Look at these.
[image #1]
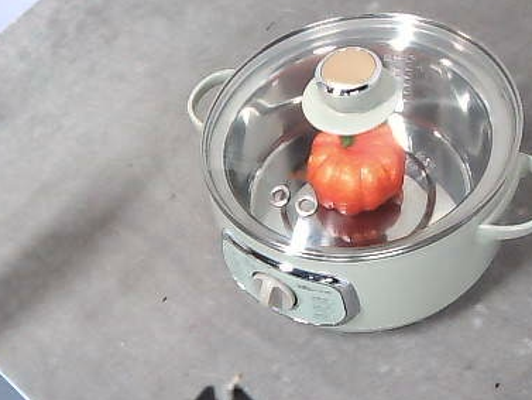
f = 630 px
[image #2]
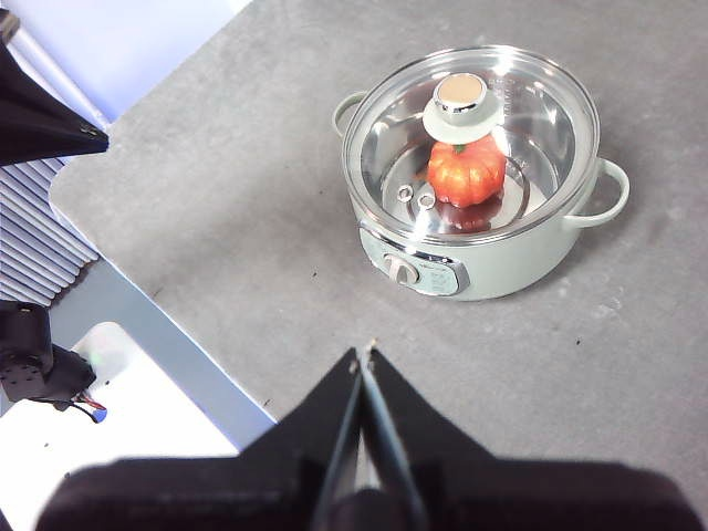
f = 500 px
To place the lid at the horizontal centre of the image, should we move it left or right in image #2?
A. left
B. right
A
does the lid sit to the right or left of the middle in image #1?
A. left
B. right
B
